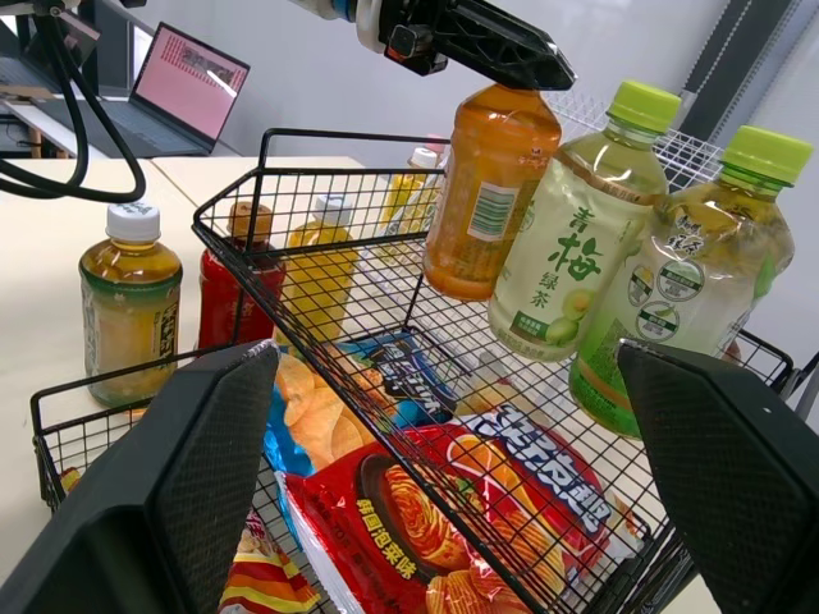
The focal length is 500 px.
If a robot mixed up left and right and fetched what it thought was the left one of the laptop and the lime cap seen at <644, 105> in this image, which would it bring, the laptop or the lime cap seen at <644, 105>? the lime cap
Which has fewer pixel columns between it and the image's right edge: the laptop or the lime cap seen at <644, 105>? the lime cap
If a flash went off at the camera, which object would its light reach first, the white cap seen at <132, 223> or the laptop? the white cap
If the photo were rotated a quarter turn counterclockwise, would the white cap seen at <132, 223> end up nearer the bottom or top? bottom
